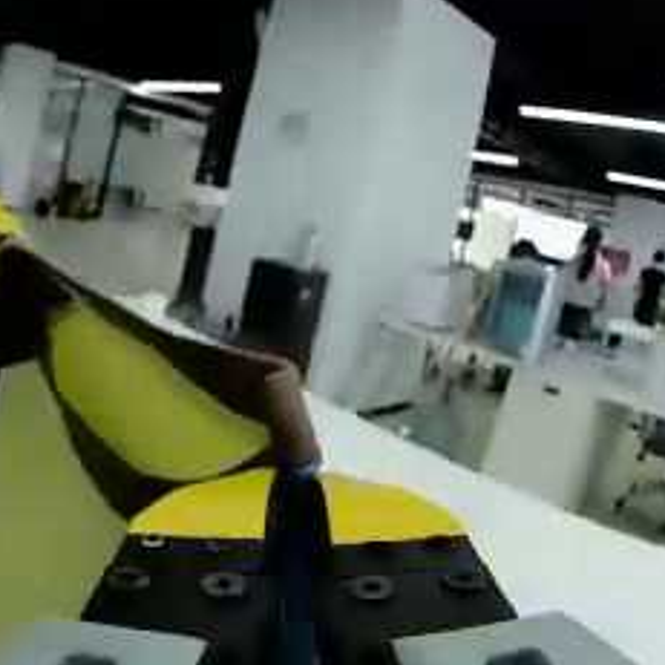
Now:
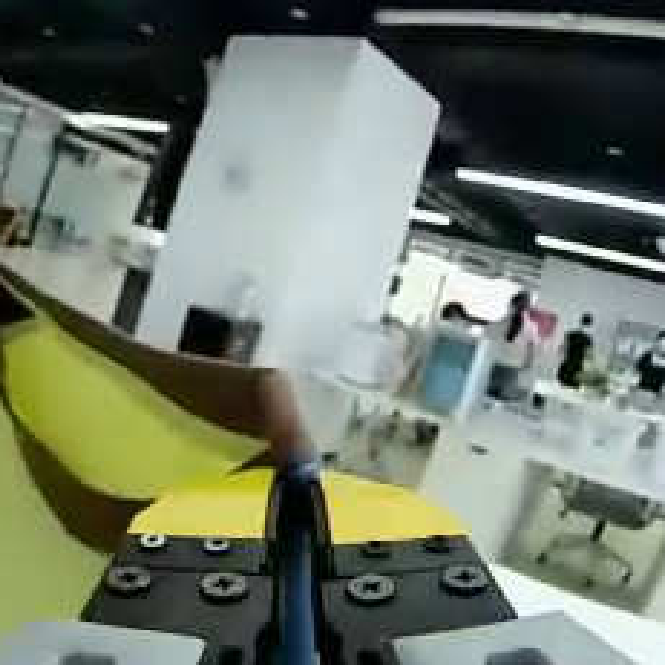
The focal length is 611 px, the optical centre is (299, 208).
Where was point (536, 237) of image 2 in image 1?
[606, 173]
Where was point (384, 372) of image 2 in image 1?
[453, 315]
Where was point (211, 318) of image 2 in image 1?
[276, 268]
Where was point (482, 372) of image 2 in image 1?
[551, 311]
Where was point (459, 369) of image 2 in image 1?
[527, 308]
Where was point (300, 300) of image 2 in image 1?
[365, 247]
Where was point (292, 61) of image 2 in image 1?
[340, 7]
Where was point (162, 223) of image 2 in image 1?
[223, 180]
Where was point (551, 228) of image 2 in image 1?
[620, 163]
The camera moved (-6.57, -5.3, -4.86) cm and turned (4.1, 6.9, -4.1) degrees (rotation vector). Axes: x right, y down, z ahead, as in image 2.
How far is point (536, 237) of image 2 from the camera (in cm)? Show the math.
Match in image 1: (606, 173)
Lens distortion: too large to triangulate
Estimated depth ≈ 614.7 cm
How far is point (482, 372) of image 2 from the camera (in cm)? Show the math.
Match in image 1: (551, 311)
Lens distortion: too large to triangulate
Estimated depth ≈ 250.5 cm
